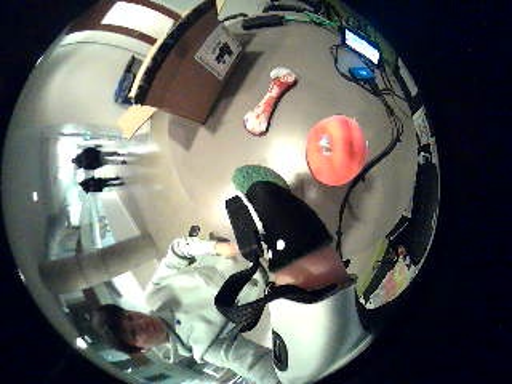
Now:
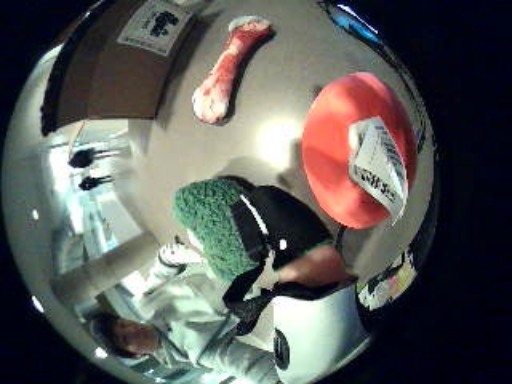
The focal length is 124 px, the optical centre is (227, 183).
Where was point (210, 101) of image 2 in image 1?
[258, 122]
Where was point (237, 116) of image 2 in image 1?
[271, 133]
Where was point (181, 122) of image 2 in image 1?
[229, 130]
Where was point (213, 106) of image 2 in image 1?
[260, 125]
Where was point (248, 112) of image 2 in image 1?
[279, 132]
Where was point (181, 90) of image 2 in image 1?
[231, 108]
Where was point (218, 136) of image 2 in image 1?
[258, 145]
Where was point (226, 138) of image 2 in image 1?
[263, 145]
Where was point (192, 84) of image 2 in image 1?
[243, 107]
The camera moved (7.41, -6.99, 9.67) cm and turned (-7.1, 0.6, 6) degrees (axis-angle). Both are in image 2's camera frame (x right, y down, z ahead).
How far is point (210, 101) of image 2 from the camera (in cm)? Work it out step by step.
In image 1: (258, 122)
Lens distortion: too large to triangulate
Estimated depth ≈ 13.8 cm
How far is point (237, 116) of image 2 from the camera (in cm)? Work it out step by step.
In image 1: (271, 133)
Lens distortion: too large to triangulate
Estimated depth ≈ 16.0 cm
